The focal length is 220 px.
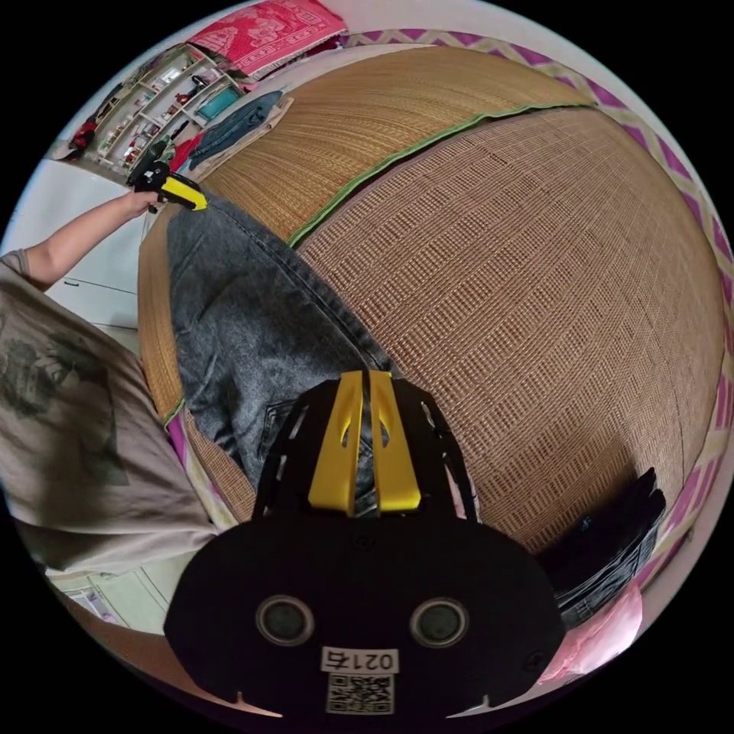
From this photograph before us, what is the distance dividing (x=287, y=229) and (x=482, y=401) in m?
0.410

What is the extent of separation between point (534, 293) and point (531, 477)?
244mm

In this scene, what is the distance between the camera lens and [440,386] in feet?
0.845

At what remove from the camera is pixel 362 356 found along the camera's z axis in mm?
270

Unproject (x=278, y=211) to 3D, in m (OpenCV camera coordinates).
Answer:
(-0.176, -0.315, 0.324)

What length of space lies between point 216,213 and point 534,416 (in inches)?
29.25

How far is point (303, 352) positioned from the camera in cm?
29.6

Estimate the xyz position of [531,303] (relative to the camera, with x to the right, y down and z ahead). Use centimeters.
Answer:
(20.9, -9.4, 22.9)

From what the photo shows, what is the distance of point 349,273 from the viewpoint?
11.44 inches

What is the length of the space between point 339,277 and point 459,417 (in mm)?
251

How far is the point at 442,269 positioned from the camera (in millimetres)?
259

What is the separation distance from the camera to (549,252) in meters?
0.217

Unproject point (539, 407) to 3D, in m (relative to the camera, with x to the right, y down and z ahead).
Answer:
(0.215, 0.039, 0.226)

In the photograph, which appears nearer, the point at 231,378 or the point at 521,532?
the point at 521,532

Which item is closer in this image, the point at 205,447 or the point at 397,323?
the point at 397,323

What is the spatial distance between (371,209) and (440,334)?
0.227 m

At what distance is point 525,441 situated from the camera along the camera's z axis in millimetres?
230

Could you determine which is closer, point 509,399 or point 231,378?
point 509,399

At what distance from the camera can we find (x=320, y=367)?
28.6cm

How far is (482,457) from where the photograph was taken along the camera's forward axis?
0.243 metres

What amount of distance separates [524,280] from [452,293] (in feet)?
0.345
